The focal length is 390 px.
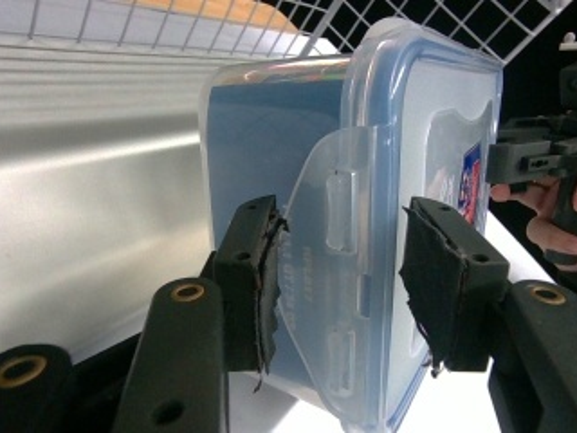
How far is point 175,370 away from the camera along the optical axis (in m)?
0.053

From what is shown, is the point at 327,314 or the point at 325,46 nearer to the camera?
the point at 327,314

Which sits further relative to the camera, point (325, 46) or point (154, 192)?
point (325, 46)

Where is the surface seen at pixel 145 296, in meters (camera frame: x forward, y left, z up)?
(0.162, 0.058, -0.033)

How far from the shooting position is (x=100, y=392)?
6.2cm

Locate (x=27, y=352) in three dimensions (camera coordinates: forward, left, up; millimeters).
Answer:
(60, 39, -20)

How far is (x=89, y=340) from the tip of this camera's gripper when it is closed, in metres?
0.097

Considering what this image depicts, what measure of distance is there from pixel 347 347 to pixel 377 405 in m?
0.018

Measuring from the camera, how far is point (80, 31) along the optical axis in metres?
0.238

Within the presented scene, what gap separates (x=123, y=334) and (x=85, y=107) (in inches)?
4.88

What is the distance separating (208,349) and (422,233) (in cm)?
5.5

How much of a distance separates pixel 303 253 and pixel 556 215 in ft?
0.841

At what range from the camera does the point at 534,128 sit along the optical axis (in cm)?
27.7

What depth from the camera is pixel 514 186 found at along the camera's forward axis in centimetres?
28.7

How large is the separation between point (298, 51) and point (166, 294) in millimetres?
433

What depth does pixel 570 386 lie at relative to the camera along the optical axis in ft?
0.150

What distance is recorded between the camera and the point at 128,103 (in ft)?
0.743

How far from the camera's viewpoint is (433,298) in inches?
3.25

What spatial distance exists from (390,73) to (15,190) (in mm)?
150

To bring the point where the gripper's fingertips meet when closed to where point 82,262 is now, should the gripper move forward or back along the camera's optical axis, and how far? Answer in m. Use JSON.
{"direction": "forward", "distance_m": 0.043}

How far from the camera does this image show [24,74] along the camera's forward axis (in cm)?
19.8

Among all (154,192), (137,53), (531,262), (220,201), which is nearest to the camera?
(220,201)

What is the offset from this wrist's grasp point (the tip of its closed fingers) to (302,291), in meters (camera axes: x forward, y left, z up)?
(0.006, 0.011, -0.015)

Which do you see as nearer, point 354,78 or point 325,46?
point 354,78

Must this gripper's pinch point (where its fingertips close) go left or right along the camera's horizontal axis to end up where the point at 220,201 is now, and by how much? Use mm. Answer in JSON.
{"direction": "left", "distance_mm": 38}

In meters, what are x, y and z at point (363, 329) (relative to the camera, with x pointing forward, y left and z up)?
(0.100, -0.019, -0.029)

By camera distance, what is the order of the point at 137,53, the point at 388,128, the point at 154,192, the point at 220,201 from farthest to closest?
the point at 137,53, the point at 154,192, the point at 220,201, the point at 388,128
